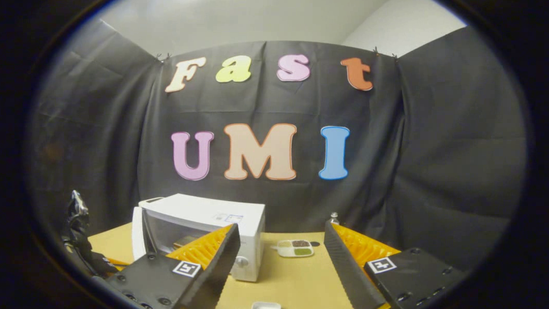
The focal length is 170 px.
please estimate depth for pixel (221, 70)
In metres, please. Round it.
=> 0.84 m, roughly.
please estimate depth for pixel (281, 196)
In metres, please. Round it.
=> 0.82 m, roughly.
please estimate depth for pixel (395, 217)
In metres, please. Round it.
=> 0.72 m, roughly.
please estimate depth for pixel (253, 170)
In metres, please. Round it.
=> 0.83 m, roughly.
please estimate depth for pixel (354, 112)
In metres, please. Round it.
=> 0.81 m, roughly.
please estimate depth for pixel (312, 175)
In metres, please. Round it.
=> 0.82 m, roughly.
